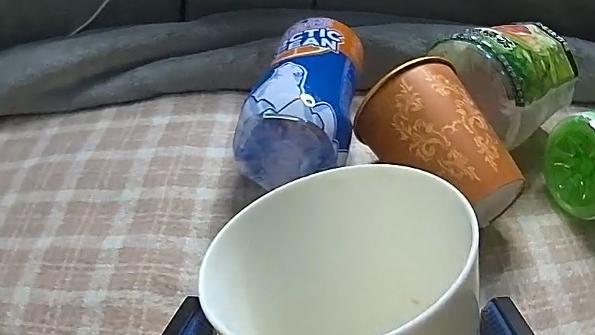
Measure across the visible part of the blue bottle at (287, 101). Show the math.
Physical span ≈ 5.7 cm
Edge pixels: (249, 94), (352, 115)
Apparent span = √((352 − 249)² + (115 − 94)²) = 105 px
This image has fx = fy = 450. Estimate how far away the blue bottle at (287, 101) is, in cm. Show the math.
Distance from the camera = focal length × physical span / apparent span = 450 × 5.7 / 105 = 24.4 cm
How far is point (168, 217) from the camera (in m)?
0.244
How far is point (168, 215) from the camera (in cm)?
24.5
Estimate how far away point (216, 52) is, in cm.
33.0
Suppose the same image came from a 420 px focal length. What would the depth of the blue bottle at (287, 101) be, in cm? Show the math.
Distance from the camera = focal length × physical span / apparent span = 420 × 5.7 / 105 = 22.8 cm
